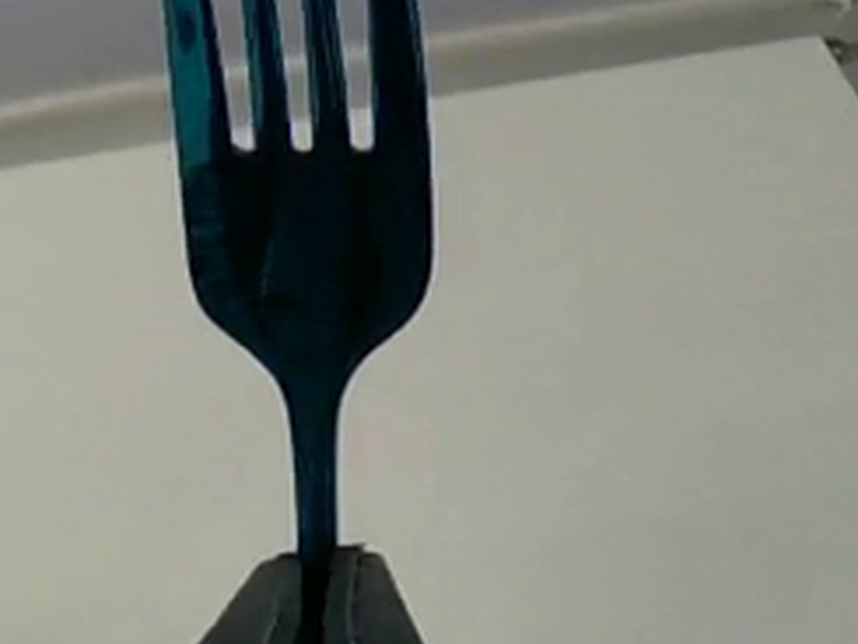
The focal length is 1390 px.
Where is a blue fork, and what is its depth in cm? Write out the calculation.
Position in the image: (306, 243)
Opposite edges: (183, 188), (427, 166)
Size in the image = √((427 - 183)² + (188 - 166)²) = 245 px
Real size ≈ 2.3 cm
Depth = focal length · real size / size in the image = 1390 · 2.3 / 245 = 13.0 cm
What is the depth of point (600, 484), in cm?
36.4
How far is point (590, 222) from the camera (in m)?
0.42
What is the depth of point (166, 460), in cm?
36.8
